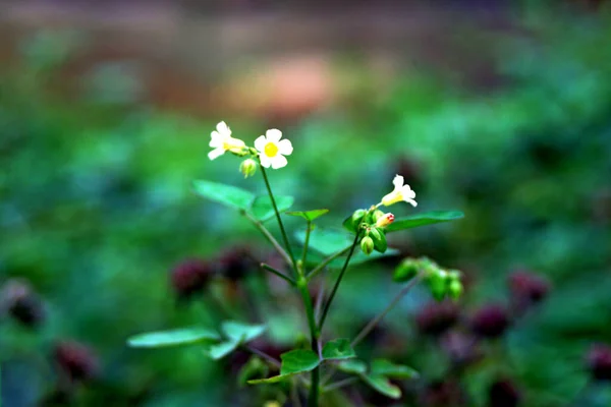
### Before I go further, how long is the leaf pair near [309, 360] in metres? A rough figure will do.
0.03 m.

### Depth to the green leaf near [173, 338], please. Use metres. A rough figure will do.
0.34 m.

### how long the cluster of buds near [431, 277] in real life
Use metres. A rough figure will do.
0.02 m.

